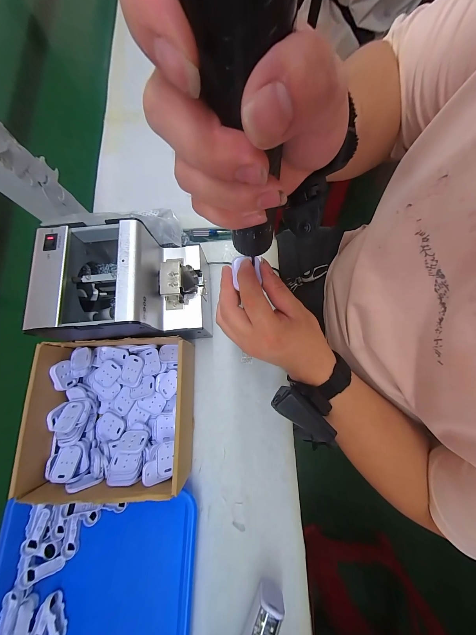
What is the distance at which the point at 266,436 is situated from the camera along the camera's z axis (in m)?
0.323

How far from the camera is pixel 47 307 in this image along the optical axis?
24.9 centimetres

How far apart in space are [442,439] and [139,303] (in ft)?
1.169

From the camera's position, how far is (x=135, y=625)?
0.317 m

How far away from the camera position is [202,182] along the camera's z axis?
11.4cm

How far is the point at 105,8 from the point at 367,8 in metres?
1.382

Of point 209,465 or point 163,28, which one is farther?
point 209,465

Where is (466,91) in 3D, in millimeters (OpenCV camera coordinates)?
(166, -163, 161)

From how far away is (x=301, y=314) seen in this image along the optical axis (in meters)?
0.229

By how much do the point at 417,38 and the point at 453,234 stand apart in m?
0.185

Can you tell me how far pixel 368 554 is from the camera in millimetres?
769

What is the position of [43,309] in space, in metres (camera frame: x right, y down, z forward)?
(-0.207, -0.007, 0.249)

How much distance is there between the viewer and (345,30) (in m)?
0.508

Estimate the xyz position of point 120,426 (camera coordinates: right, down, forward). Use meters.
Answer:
(-0.169, 0.161, 0.333)

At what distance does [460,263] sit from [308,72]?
20.1 centimetres

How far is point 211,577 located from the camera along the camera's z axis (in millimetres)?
301

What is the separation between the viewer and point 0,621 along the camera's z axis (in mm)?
282

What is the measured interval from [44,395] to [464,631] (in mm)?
1751

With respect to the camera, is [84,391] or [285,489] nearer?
[285,489]

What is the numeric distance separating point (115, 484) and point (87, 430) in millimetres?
90

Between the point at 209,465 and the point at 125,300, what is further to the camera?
the point at 209,465

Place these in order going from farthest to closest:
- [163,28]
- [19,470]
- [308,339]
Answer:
[19,470] > [308,339] > [163,28]

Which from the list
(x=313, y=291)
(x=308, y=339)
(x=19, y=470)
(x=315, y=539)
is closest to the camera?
(x=308, y=339)
